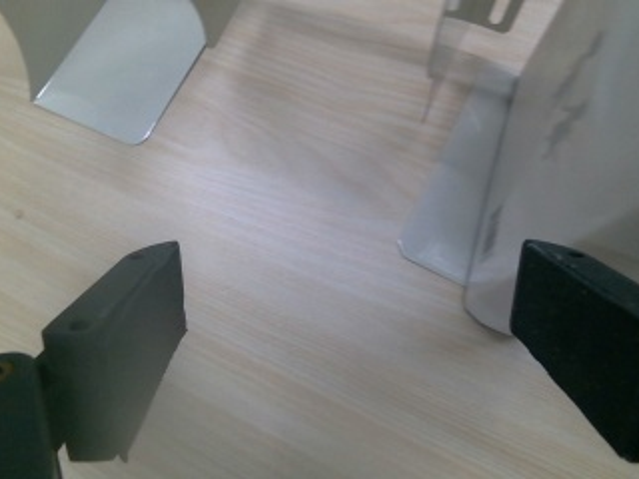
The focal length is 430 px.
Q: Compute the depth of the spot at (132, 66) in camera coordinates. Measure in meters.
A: 0.280 meters.
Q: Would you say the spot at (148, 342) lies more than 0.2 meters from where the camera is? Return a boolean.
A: False
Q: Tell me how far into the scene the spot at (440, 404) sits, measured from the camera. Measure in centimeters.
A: Its depth is about 21.5 centimeters.
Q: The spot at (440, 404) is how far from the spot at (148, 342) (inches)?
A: Straight line: 6.9 inches.
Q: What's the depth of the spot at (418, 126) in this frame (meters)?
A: Roughly 0.260 meters.
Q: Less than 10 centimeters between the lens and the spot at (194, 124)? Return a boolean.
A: False
